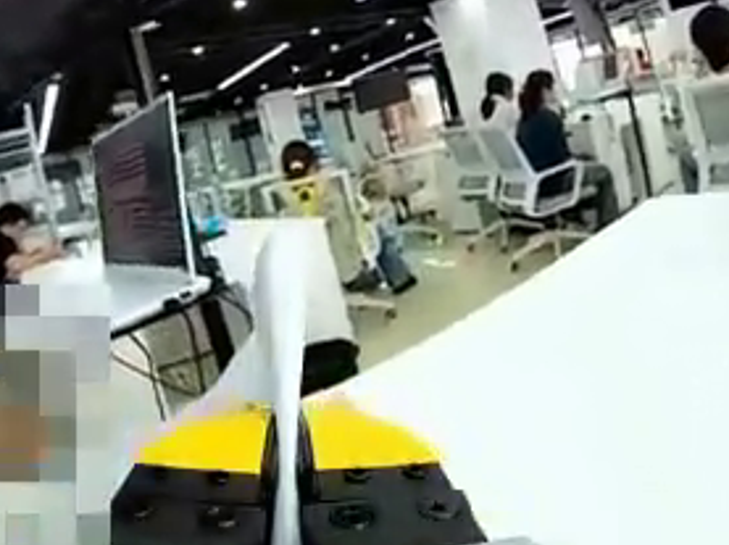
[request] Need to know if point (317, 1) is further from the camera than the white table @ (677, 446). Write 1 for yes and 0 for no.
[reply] 1
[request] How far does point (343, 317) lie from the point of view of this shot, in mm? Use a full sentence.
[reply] From the lens, point (343, 317) is about 2256 mm away.
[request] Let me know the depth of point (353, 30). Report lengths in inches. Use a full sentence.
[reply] The depth of point (353, 30) is 201.1 in.
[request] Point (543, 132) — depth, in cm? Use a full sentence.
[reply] Seen from the camera, point (543, 132) lies at a depth of 298.4 cm.
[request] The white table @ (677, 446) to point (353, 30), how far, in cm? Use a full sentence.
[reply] The distance from the white table @ (677, 446) to point (353, 30) is 538.8 cm.
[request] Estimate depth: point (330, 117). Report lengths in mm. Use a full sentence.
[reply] The camera sees point (330, 117) at a depth of 5076 mm.
